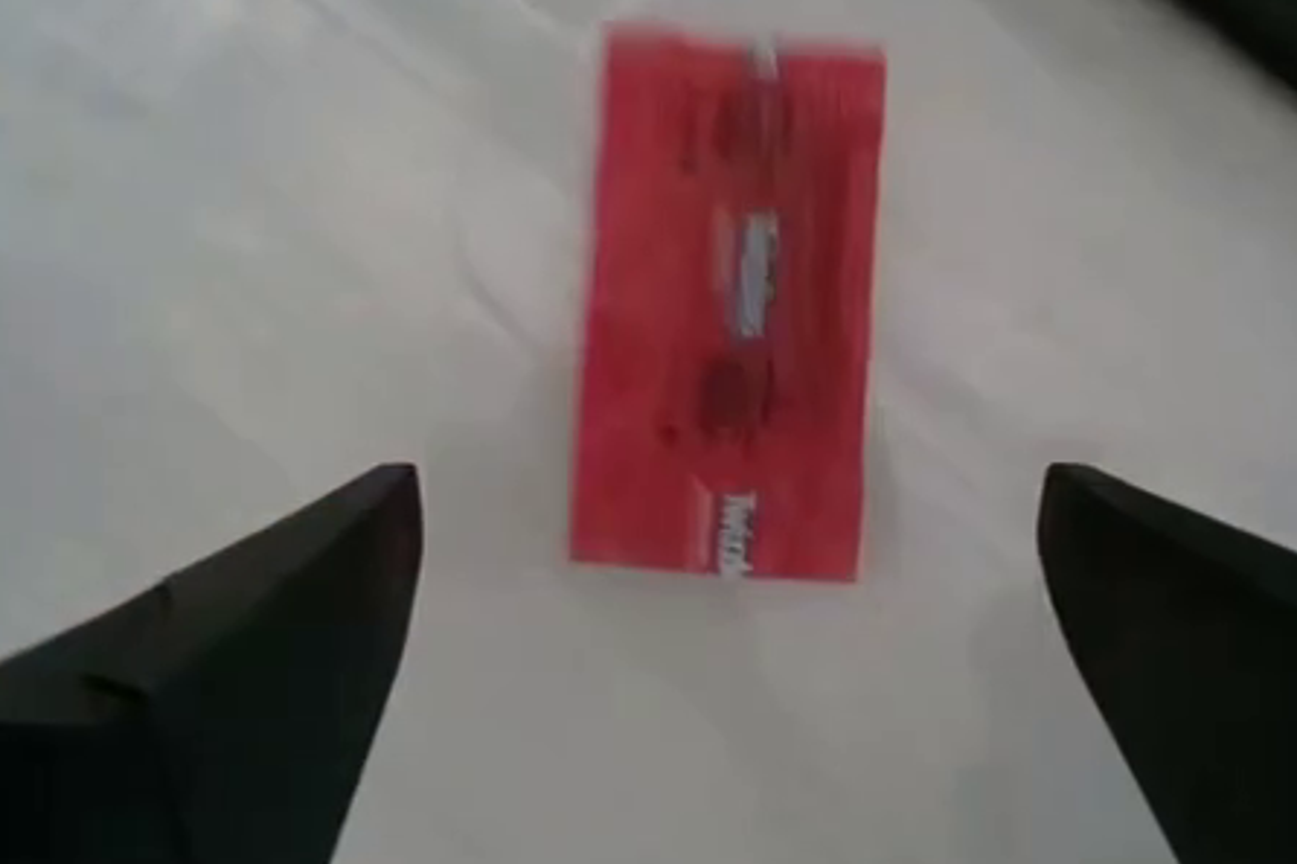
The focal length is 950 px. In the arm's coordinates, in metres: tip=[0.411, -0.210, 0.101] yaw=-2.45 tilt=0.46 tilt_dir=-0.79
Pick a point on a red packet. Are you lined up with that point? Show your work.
Red packet: pixel (722, 429)
Where the gripper would land: (727, 489)
Offset right in the picture ≈ -0.001 m
Offset up in the picture ≈ 0.013 m
Picture right, in the arm's axes = (cos(yaw), sin(yaw)) = (cos(-2.45), sin(-2.45)) = (-0.770, -0.638)
Picture up, in the arm's axes = (-sin(yaw), cos(yaw)) = (0.638, -0.770)
Move = offset right × picture right + offset up × picture up = -0.001 × (-0.770, -0.638) + 0.013 × (0.638, -0.770) = (0.009, -0.009) m
Target = tip + move = (0.411, -0.210) + (0.009, -0.009) = (0.420, -0.219) m
Length of the move = √(0.009² + (-0.009)²) = 0.013 m
Lined up (within 0.02 m)? 0.013 < 0.02, so yes
